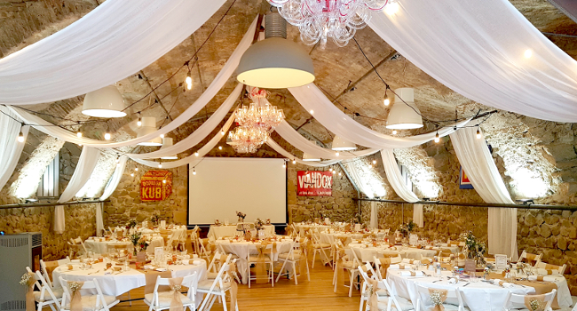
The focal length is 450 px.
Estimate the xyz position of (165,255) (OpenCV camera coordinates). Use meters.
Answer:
(-1.75, 1.42, 6.36)

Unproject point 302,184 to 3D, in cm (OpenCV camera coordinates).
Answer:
(49, 102, 1579)

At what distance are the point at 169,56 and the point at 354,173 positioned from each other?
7743 millimetres

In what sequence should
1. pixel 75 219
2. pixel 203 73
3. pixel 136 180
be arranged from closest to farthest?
pixel 203 73 < pixel 75 219 < pixel 136 180

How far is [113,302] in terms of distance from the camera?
5.11 metres

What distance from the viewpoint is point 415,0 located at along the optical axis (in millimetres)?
2947

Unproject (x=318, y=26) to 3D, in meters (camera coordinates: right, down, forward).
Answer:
(0.17, -0.76, 2.62)

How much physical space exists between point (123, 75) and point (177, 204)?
1157 centimetres

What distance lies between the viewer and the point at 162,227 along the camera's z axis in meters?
11.8

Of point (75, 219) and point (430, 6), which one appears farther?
point (75, 219)

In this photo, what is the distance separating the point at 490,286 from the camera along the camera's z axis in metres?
4.71

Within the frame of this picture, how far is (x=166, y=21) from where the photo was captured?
3.30 meters

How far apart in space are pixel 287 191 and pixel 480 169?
888cm

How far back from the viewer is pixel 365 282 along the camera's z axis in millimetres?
5543

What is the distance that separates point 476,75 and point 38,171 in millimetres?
8386

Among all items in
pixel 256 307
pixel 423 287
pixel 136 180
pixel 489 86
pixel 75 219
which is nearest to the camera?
pixel 489 86

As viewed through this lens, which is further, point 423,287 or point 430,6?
point 423,287

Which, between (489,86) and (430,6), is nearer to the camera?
(430,6)

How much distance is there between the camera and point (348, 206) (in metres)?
16.1

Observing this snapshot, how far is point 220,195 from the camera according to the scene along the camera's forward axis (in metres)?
15.0

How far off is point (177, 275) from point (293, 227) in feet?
24.6

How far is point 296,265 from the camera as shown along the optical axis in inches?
366

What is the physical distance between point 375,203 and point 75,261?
370 inches
